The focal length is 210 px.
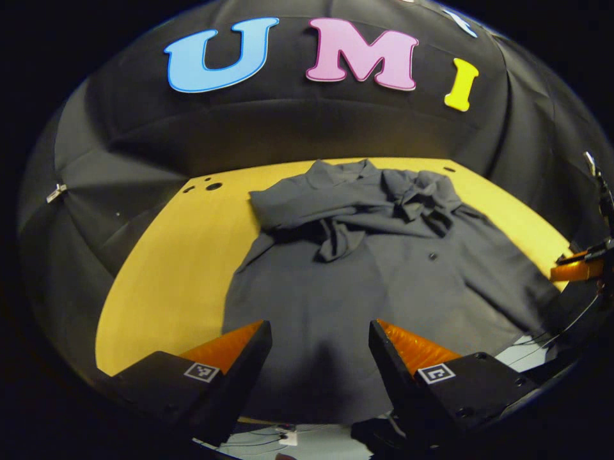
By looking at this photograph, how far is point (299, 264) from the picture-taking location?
0.290m

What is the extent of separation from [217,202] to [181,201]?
14.3 cm

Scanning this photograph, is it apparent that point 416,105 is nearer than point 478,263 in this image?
No

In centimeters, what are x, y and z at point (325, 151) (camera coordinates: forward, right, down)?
(64.9, 5.8, -30.3)

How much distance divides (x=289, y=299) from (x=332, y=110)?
0.588 metres

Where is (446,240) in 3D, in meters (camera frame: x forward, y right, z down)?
(0.299, 0.243, 0.020)

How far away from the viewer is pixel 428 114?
0.520m

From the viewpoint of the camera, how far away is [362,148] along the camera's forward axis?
0.651 meters

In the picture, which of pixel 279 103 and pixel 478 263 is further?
pixel 279 103

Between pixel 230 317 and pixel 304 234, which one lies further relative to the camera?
pixel 304 234

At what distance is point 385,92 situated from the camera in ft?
1.527

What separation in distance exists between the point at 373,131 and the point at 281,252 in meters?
0.565

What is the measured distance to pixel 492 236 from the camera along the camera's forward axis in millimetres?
291

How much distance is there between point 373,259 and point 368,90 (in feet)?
1.849

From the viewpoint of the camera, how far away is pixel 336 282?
0.845 feet

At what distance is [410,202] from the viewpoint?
1.085 feet

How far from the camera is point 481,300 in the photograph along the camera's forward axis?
195 mm

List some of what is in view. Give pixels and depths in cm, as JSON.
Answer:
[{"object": "yellow wooden table", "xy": [168, 268], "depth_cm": 29.4}, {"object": "dark grey button-up cloth shirt", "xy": [374, 274], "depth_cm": 26.1}]
